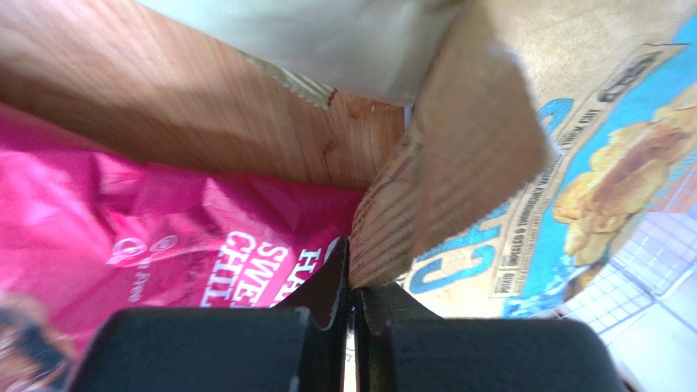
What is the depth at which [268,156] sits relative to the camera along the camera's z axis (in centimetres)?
15.7

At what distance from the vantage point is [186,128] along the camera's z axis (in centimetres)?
13.5

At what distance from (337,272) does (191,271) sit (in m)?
0.066

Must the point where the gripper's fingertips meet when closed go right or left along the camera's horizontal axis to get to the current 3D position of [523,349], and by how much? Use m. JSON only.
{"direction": "right", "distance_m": 0.016}

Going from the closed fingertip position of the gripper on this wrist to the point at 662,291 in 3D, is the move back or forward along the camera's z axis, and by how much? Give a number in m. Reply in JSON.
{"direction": "forward", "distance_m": 0.173}

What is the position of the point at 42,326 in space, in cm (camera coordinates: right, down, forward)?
(-10.1, 4.1, 11.4)

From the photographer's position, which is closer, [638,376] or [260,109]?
[260,109]

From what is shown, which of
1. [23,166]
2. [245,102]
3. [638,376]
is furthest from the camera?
[638,376]

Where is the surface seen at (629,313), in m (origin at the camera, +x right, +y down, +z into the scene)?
(0.266, 0.110, 0.337)

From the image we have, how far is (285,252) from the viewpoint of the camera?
0.474 feet

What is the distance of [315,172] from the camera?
172mm

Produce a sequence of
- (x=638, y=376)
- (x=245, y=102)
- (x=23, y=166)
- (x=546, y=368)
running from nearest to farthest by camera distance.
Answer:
1. (x=546, y=368)
2. (x=23, y=166)
3. (x=245, y=102)
4. (x=638, y=376)

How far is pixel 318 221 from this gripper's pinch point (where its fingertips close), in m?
0.018

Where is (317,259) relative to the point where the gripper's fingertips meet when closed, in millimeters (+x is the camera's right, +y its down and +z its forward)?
(-15, 7, 5)

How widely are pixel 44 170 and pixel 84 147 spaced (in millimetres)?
11

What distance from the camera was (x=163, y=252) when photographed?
4.74 inches

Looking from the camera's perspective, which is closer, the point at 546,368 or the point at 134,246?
the point at 546,368

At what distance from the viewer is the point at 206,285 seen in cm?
13.9

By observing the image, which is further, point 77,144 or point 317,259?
point 317,259

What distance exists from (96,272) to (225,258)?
41 millimetres

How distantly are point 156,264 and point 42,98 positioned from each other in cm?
6.4

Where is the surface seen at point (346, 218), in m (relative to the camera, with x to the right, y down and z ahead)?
(-0.003, 0.009, 0.163)

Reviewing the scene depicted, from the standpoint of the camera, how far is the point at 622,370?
0.337 metres

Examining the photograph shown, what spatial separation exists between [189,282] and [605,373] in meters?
0.137

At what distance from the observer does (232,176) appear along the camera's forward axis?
0.460 feet

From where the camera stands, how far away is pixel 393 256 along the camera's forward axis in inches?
3.78

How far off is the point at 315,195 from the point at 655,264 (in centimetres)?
35.4
